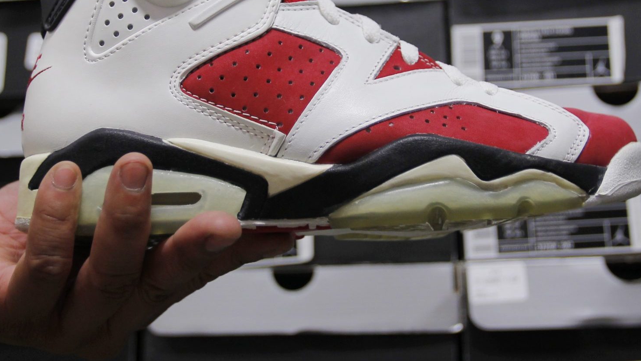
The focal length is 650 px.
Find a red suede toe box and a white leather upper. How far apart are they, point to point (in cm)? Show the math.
Red suede toe box: at (602, 136), depth ≈ 30.6 cm
White leather upper: at (218, 25), depth ≈ 29.5 cm
Gap across the image ≈ 18.5 cm
Depth gap = 30.6 - 29.5 = 1.1 cm
Total distance = sqrt(gap across the image^2 + depth gap^2) = sqrt(18.5^2 + 1.1^2) = 18.5 cm
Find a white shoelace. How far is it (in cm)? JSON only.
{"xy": [364, 21], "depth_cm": 32.6}
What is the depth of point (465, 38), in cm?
45.8
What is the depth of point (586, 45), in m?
0.454
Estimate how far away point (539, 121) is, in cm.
30.9
